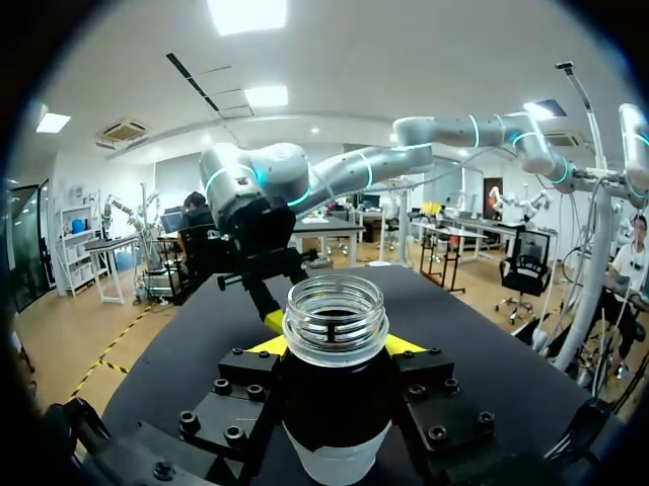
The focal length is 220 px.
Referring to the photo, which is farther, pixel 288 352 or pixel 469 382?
pixel 469 382

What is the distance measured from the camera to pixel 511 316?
164.0 centimetres

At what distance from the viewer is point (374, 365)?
85mm

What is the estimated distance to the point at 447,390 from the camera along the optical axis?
0.06m

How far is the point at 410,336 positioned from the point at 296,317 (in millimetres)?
334

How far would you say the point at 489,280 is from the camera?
280.4 centimetres

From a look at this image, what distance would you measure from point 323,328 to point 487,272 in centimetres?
419.7

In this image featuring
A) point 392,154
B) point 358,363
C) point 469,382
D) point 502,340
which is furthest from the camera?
point 392,154

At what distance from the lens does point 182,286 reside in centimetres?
235.2

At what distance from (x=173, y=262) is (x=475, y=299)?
394.8 cm

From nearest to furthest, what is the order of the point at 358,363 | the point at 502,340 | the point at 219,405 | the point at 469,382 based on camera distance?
the point at 219,405
the point at 358,363
the point at 469,382
the point at 502,340

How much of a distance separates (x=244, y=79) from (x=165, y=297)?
288.1cm

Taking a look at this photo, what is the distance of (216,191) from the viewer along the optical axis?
0.29 m

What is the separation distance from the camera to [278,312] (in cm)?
24.3

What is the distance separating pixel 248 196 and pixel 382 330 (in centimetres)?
27.3

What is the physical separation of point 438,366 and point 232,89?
116.11 inches

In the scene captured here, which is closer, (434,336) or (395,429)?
(395,429)

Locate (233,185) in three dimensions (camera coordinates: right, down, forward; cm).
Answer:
(-14.7, -9.7, 28.9)

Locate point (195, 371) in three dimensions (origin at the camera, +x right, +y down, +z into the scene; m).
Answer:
(-0.206, 0.182, 0.237)

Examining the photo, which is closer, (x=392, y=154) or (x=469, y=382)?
(x=469, y=382)

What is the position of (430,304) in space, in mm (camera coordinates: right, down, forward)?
(238, 130, 470)

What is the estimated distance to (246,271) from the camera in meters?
0.26

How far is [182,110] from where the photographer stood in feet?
6.78
